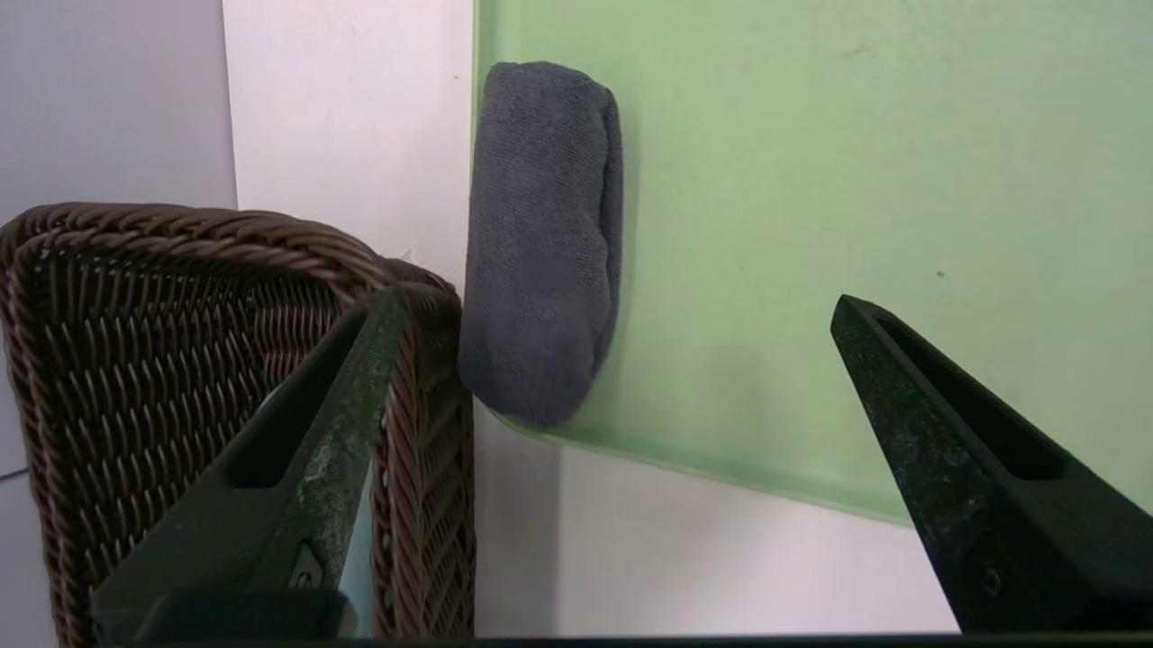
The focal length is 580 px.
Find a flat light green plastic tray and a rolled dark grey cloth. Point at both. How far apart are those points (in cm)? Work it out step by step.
Flat light green plastic tray: pixel (856, 181), depth: about 19.8 cm
Rolled dark grey cloth: pixel (542, 238), depth: about 19.9 cm
Difference in the image plane: about 10.9 cm
Depth difference = 19.9 - 19.8 = 0.1 cm
Straight-line distance = sqrt(difference in the image plane^2 + depth difference^2) = sqrt(10.9^2 + 0.1^2) = 10.9 cm
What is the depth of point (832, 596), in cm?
23.1
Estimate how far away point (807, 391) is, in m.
0.218
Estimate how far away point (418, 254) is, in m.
0.285
